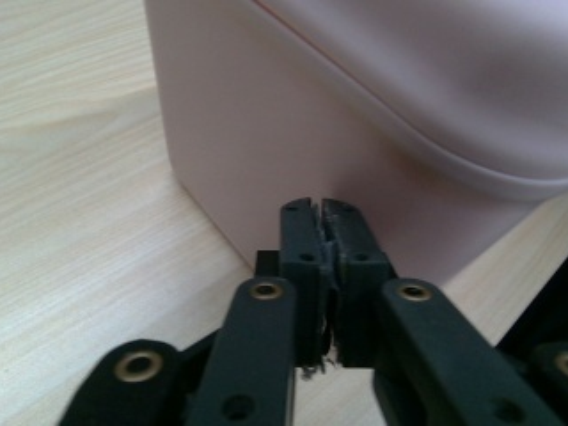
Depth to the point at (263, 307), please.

0.067 m.

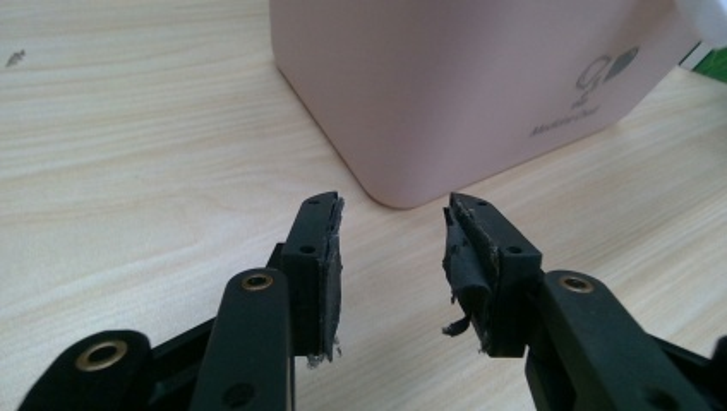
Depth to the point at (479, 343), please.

0.149 m.

